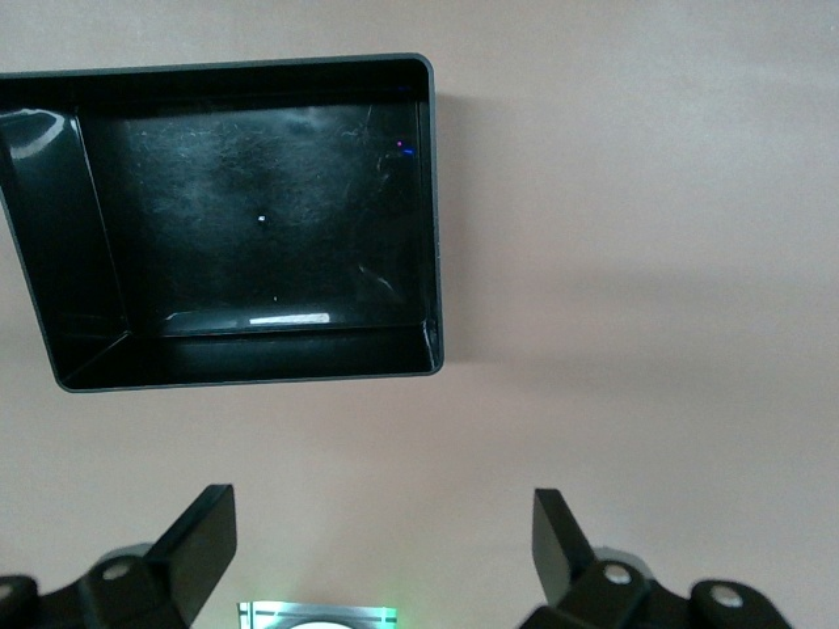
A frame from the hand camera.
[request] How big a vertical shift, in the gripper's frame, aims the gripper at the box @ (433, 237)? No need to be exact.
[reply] 94 mm up
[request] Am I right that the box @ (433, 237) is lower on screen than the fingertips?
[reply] no
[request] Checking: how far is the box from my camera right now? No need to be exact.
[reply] 400 mm
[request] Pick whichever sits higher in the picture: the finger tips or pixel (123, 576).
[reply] the finger tips
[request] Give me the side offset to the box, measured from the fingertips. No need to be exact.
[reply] 21 mm right
